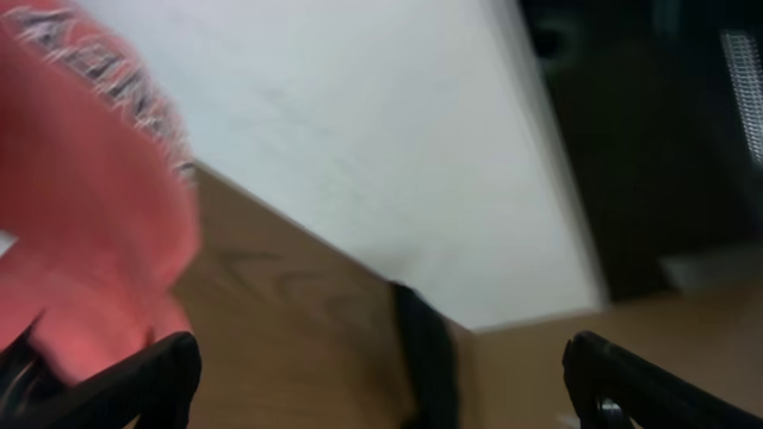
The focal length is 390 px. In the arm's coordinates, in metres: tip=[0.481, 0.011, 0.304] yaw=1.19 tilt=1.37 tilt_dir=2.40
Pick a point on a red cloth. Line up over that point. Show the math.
Red cloth: at (99, 201)
Going straight down, the gripper lands: left of the picture
Error right in the picture ≈ -0.027 m (as if seen from straight overhead; perspective puts the point's pixel right of the landing spot)
Error up in the picture ≈ 0.098 m
Picture right, in the arm's axes = (cos(yaw), sin(yaw)) = (cos(1.19), sin(1.19)) = (0.372, 0.928)
Picture up, in the arm's axes = (-sin(yaw), cos(yaw)) = (-0.928, 0.372)
Move = error right · picture right + error up · picture up = -0.027 · (0.372, 0.928) + 0.098 · (-0.928, 0.372) = (-0.101, 0.011) m
Goal = tip + move = (0.481, 0.011) + (-0.101, 0.011) = (0.380, 0.022) m
Distance to move = √((-0.101)² + 0.011²) = 0.102 m
Lined up before the move (within 0.02 m)? 0.102 ≥ 0.02, so no
